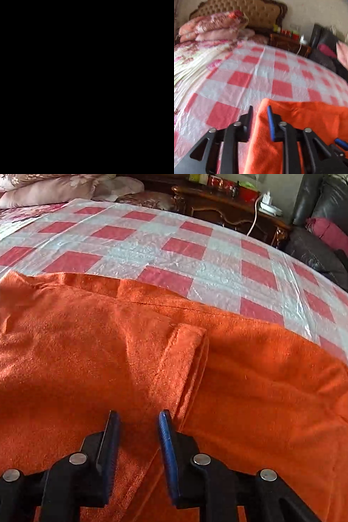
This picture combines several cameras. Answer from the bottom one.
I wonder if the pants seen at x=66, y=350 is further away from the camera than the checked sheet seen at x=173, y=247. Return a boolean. False
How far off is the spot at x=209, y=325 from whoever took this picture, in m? 0.158 meters.
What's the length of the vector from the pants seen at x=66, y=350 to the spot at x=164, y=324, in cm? 7.0 centimeters.
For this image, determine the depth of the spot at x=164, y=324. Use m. 0.153 meters.
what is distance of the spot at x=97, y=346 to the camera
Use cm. 13.8 centimeters.
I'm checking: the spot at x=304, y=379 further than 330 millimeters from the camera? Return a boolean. False
